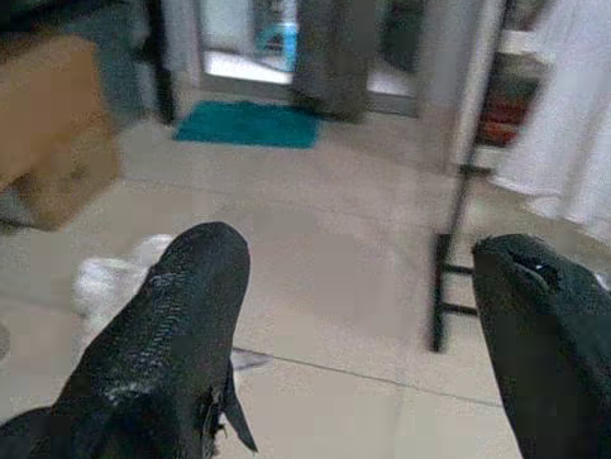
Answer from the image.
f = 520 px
**Question:** I'd like the distance from the camera to the spot at pixel (3, 168).
a: 1.095 m b: 0.543 m c: 2.206 m d: 4.445 m
**Answer:** a: 1.095 m

**Question:** Measured from the camera, is the spot at pixel (598, 182) farther than the spot at pixel (8, 166)?
a: No b: Yes
**Answer:** a: No

**Question:** Distance of the spot at pixel (82, 268) from camera < 0.5 m?
a: Yes b: No
**Answer:** b: No

**Question:** dist the spot at pixel (598, 182) to the spot at pixel (368, 393)?
a: 0.072 m b: 0.572 m c: 0.286 m d: 0.143 m
**Answer:** b: 0.572 m

**Question:** If I drew a straight line from the spot at pixel (82, 268) to the spot at pixel (529, 191), how long would it be?
a: 4.018 m b: 1.934 m c: 0.931 m d: 0.448 m
**Answer:** c: 0.931 m

